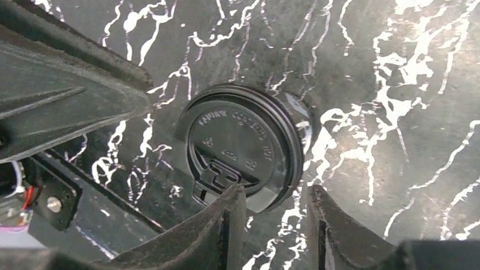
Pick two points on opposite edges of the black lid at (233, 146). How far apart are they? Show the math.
True size ≈ 8.4 cm
Edge pixels: (176, 138), (302, 156)
Size in the image = √((302 − 176)² + (156 − 138)²) = 127 px
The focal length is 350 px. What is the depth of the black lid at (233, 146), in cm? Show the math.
Distance from the camera = focal length × true size / size in the image = 350 × 8.4 / 127 = 23.1 cm
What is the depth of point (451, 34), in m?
0.264
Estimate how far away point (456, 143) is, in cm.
28.1
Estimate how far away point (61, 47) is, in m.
0.182
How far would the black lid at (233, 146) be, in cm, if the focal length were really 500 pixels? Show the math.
Distance from the camera = focal length × true size / size in the image = 500 × 8.4 / 127 = 33.1 cm
